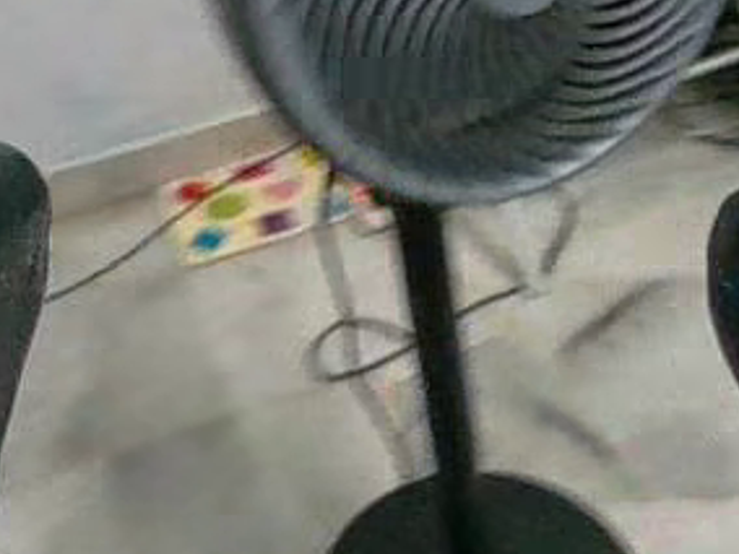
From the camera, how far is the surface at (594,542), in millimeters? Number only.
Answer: 965
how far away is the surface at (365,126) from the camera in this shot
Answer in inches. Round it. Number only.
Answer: 19
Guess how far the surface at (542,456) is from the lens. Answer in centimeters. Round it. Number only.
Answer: 106
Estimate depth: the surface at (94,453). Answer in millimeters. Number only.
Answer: 1119
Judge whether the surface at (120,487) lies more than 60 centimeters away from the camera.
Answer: yes
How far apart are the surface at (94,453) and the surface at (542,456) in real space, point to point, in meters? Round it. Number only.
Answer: 0.45
